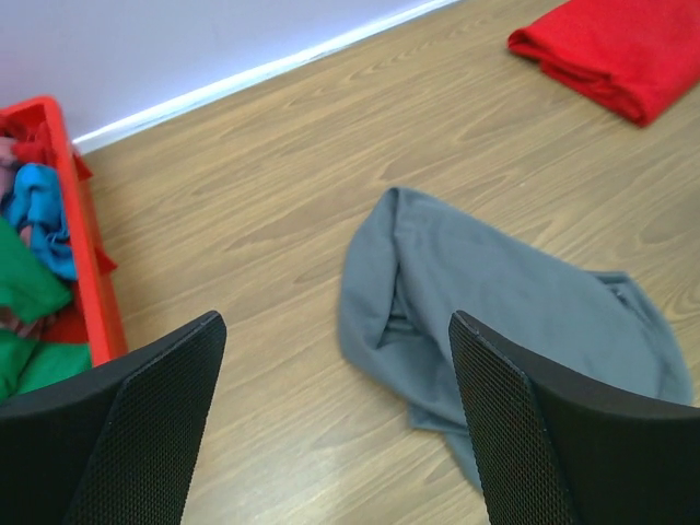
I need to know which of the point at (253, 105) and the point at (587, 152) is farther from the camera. point at (253, 105)
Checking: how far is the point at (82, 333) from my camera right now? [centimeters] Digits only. 41.0
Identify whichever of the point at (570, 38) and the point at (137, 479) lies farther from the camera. point at (570, 38)
